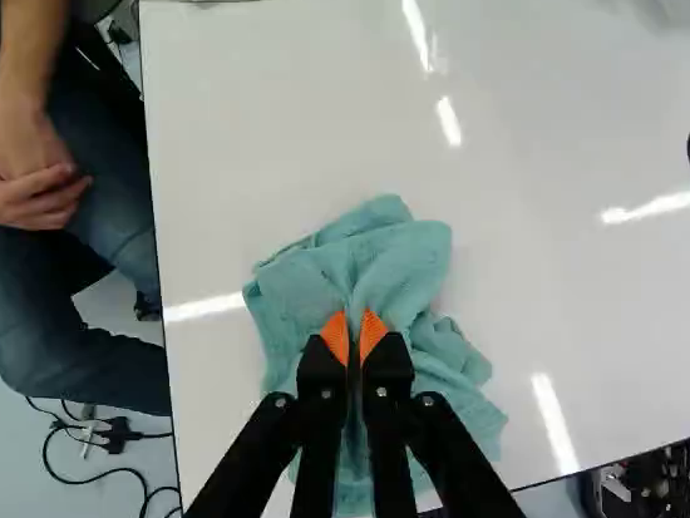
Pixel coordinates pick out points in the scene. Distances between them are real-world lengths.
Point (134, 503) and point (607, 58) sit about 145 cm from each other.
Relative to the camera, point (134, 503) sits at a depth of 89 cm.
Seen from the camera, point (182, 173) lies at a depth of 28 cm.
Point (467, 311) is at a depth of 23 cm.
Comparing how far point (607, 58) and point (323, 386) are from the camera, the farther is point (607, 58).
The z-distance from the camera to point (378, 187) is 26 cm.
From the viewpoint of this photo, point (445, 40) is 29 cm away.
